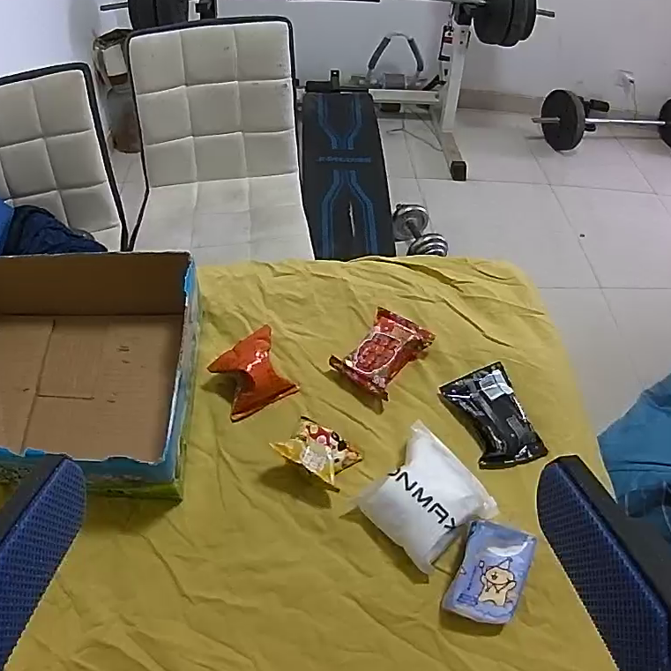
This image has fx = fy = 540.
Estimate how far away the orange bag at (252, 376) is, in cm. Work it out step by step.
Actual span ≈ 8.0 cm
Endpoints: (236, 343), (267, 405)
Apparent span = √((267 - 236)² + (405 - 343)²) = 69 px
Depth = focal length × actual span / apparent span = 540 × 8.0 / 69 = 62.6 cm
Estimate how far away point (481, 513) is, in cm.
50.0
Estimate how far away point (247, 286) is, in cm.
72.5
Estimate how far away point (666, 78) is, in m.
2.23
